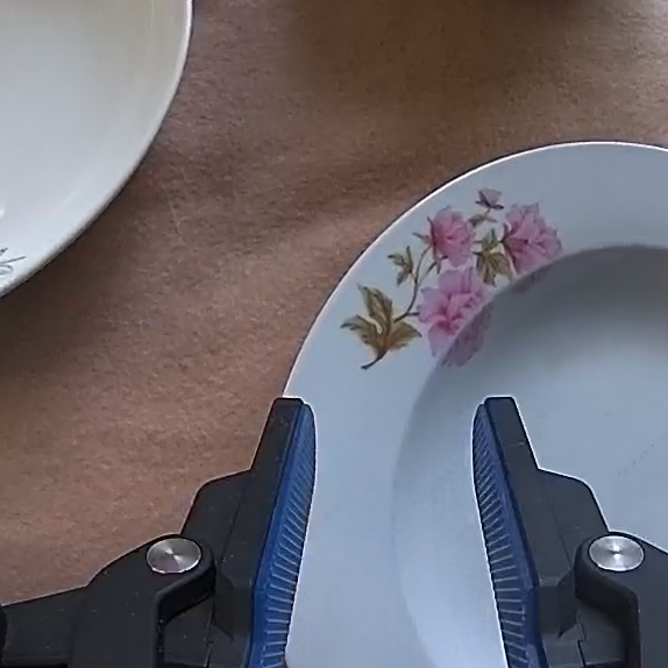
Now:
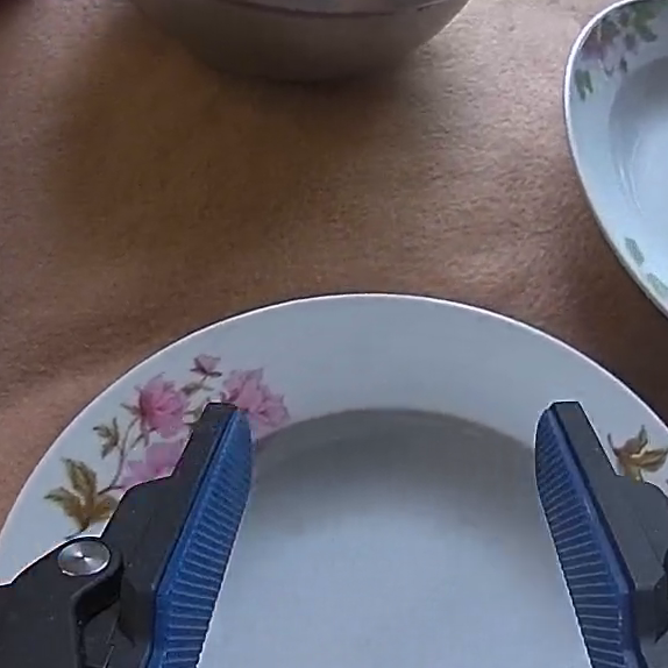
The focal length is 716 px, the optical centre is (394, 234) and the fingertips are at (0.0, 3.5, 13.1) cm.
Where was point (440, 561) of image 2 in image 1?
out of view
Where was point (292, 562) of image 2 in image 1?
[558, 393]
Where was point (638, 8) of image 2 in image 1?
out of view
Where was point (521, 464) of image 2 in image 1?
out of view
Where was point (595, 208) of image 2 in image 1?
out of view
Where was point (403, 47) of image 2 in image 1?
out of view
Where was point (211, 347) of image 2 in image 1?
[492, 182]
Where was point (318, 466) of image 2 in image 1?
[580, 298]
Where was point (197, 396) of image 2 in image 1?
[482, 227]
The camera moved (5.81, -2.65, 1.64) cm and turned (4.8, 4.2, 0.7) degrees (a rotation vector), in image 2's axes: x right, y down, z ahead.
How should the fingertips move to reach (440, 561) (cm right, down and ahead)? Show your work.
Same point in image 1: out of view, so can't triangulate
Depth ≈ 17.5 cm
Right of the camera ≈ 1.2 cm
Down from the camera ≈ 8.7 cm
Offset = (right, down, depth) − fingertips = (1.2, 8.7, 17.5) − (0.0, 3.5, 13.1) = (1.2, 5.2, 4.4) cm
Is that point where the fingertips would close? no
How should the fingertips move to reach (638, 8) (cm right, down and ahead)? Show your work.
Same point in image 1: out of view, so can't triangulate
Depth ≈ 27.2 cm
Right of the camera ≈ 10.0 cm
Down from the camera ≈ -9.3 cm
Offset = (right, down, depth) − fingertips = (10.0, -9.3, 27.2) − (0.0, 3.5, 13.1) = (10.0, -12.8, 14.1) cm
Is that point where the fingertips would close? no
